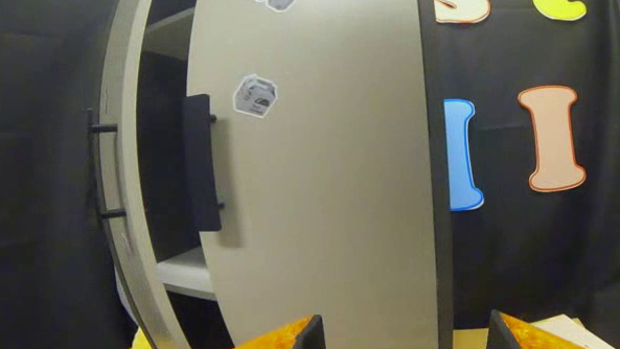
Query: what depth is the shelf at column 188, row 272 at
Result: 0.501 metres
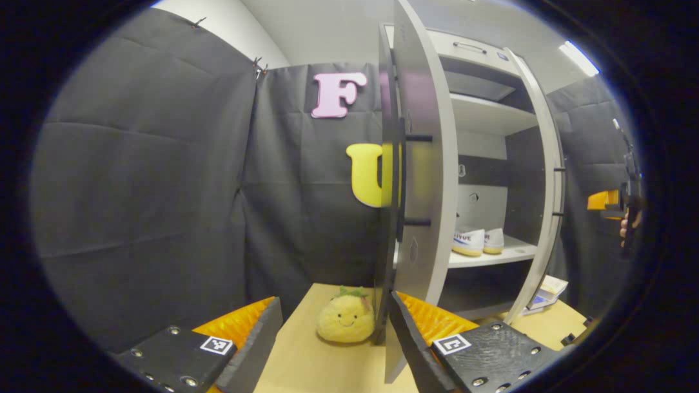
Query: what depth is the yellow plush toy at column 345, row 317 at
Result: 0.595 metres
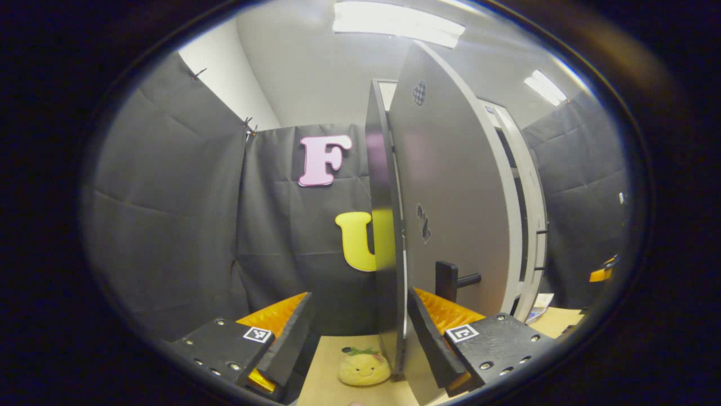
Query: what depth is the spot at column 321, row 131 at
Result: 1.019 metres
